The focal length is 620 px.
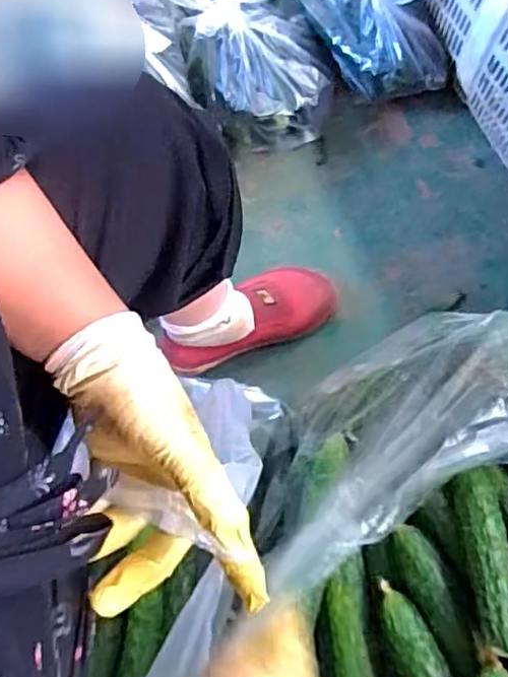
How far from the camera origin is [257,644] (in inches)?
19.12

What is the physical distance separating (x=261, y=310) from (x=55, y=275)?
1.381ft

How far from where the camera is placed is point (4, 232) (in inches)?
13.21

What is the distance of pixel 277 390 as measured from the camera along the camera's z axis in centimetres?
79.8

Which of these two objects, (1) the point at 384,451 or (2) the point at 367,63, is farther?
(2) the point at 367,63

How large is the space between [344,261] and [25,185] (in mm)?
560

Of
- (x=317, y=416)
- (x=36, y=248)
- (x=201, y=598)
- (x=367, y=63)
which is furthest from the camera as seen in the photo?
(x=367, y=63)

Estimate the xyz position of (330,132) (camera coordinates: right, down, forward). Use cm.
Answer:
(11.6, -31.3, 89.1)

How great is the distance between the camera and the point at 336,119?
2.943ft

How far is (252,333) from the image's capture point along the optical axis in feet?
2.421

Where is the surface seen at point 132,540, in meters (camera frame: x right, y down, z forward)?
(-0.069, 0.106, 0.383)

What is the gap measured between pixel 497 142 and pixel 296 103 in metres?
0.302

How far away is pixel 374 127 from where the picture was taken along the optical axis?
0.904m

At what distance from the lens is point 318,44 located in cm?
87.6

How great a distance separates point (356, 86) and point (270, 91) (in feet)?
0.517

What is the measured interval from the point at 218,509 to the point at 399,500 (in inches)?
8.83

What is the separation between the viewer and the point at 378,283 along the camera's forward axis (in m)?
0.845

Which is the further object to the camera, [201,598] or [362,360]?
[362,360]

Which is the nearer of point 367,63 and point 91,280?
point 91,280

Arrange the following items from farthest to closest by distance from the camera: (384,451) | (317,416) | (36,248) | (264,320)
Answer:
(264,320) > (317,416) > (384,451) > (36,248)

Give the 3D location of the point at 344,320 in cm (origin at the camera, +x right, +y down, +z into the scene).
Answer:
(12.0, -3.2, 84.3)

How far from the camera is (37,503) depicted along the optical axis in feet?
0.734

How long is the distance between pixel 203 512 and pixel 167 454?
0.103ft
